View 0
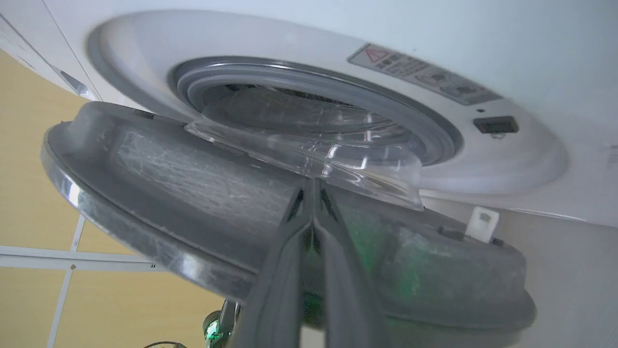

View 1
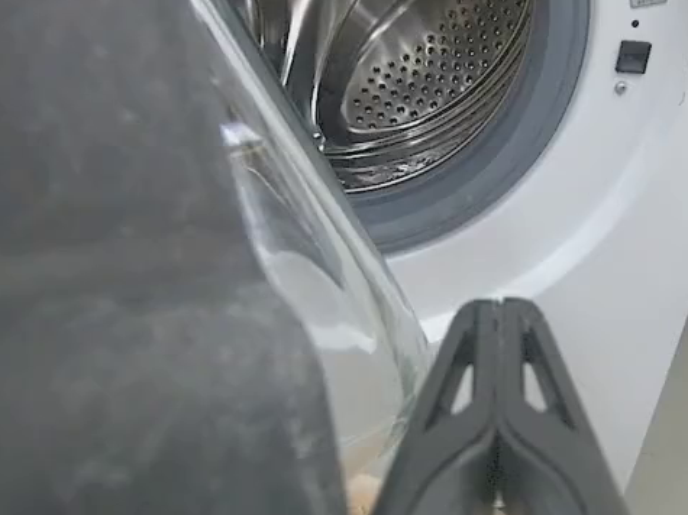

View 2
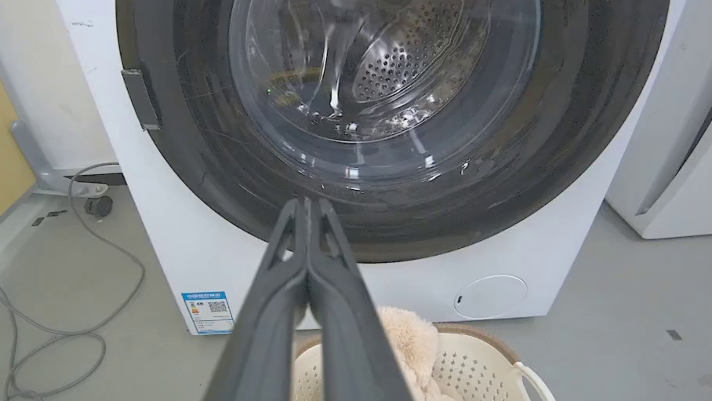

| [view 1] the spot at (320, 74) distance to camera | 853 millimeters. |
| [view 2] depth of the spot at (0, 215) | 824 millimeters. |
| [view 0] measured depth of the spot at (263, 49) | 136 millimeters. |
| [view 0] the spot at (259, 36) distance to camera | 124 millimeters. |
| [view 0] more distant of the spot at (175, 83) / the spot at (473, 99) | The spot at (175, 83). |
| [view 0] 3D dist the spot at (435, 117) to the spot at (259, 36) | 125 millimeters. |
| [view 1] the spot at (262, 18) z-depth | 806 millimeters. |
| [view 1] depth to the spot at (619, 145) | 489 millimeters. |
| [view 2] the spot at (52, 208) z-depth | 976 millimeters. |
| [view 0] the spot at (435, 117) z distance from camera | 163 millimeters. |
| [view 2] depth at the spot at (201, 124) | 382 millimeters. |
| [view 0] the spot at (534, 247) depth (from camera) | 458 millimeters. |
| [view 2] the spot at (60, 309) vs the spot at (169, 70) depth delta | 377 millimeters. |
